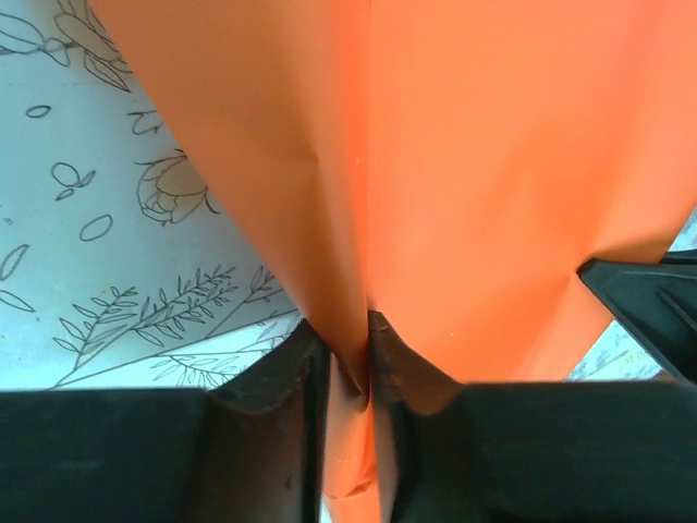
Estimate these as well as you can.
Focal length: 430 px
Of pixel (31, 387) and pixel (197, 43), the more remote from the camera is pixel (31, 387).
From where the picture was taken, pixel (645, 292) is about 216mm away.
From the lens, pixel (172, 62) is about 90mm away.
The z-distance from the camera to pixel (102, 150) is 95mm.
The camera is separated from pixel (271, 82) by 96mm.
The Euclidean distance from pixel (102, 150) to pixel (172, 62) measures 25mm.
